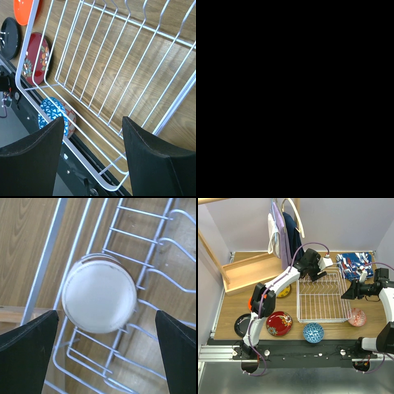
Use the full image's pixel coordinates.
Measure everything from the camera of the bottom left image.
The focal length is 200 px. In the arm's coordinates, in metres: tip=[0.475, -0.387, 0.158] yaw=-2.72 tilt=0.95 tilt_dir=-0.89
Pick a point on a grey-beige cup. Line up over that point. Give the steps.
Grey-beige cup: at (99, 293)
Where the gripper would land: (112, 313)
Error right in the image ≈ -0.010 m
Error up in the image ≈ 0.017 m
Image right, in the arm's axes = (cos(yaw), sin(yaw)) = (cos(-2.72), sin(-2.72)) = (-0.912, -0.409)
Image up, in the arm's axes = (-sin(yaw), cos(yaw)) = (0.409, -0.912)
Move = error right × image right + error up × image up = -0.010 × (-0.912, -0.409) + 0.017 × (0.409, -0.912) = (0.016, -0.011) m
New position = tip + move = (0.475, -0.387) + (0.016, -0.011) = (0.491, -0.398) m
Length of the move = √(0.016² + (-0.011)²) = 0.019 m
Lined up to begin with (within 0.02 m)? 0.019 < 0.02, so yes
